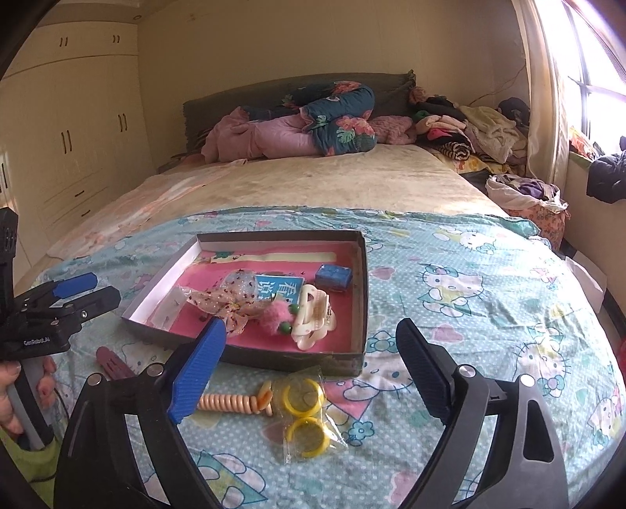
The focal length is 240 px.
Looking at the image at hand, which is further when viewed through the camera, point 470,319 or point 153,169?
point 153,169

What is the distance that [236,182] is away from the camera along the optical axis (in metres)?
0.865

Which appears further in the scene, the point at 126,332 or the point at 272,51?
the point at 272,51

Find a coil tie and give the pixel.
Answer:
[231, 403]

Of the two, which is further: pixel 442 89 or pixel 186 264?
pixel 442 89

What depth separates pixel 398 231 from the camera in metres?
0.432

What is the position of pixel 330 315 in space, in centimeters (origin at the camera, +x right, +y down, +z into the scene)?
(2.1, 6.3, 25.3)

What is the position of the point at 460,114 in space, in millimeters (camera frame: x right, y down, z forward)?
(1105, -1049, 1280)

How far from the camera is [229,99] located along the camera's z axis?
70.28 inches

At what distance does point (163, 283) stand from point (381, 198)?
21.19 inches

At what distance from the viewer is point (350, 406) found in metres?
0.180

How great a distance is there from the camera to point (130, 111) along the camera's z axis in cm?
179.5

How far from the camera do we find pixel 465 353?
0.639 ft

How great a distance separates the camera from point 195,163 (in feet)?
5.308

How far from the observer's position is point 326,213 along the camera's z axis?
0.525m

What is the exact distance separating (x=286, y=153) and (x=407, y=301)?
1134 millimetres

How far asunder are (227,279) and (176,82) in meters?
2.833

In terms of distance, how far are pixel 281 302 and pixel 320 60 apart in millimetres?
2323
